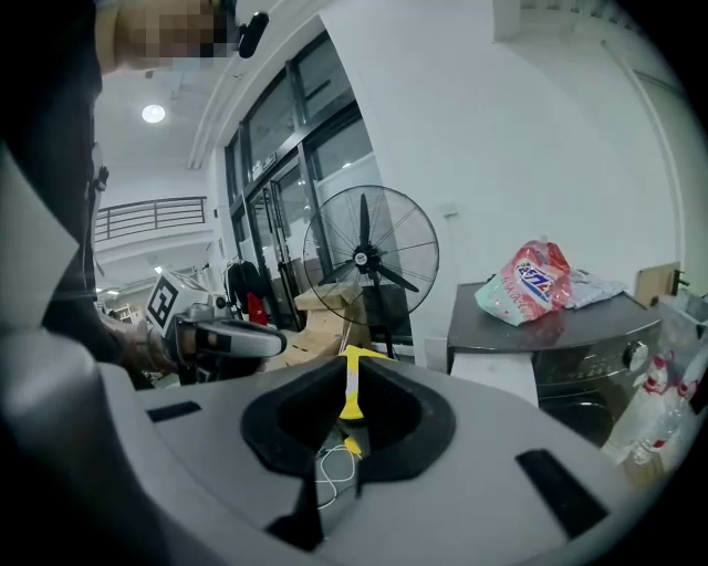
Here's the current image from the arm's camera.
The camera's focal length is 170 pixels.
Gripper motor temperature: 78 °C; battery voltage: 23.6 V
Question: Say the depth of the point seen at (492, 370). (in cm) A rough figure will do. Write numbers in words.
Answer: twenty-six centimetres

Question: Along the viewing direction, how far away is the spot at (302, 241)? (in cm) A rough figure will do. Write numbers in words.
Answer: two hundred eight centimetres

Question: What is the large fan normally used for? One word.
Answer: Cooling

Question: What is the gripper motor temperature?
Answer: The gripper motor temperature is 78 °C.

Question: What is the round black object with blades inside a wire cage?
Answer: It is a fan on a stand.

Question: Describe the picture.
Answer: A fisheye view from a gripper shows a bright indoor space with a black fan by tall windows, a pink and red bag on a dark grey appliance, and a person on the left holding a device.

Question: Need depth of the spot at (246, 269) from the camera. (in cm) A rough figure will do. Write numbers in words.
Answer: two hundred sixty-five centimetres

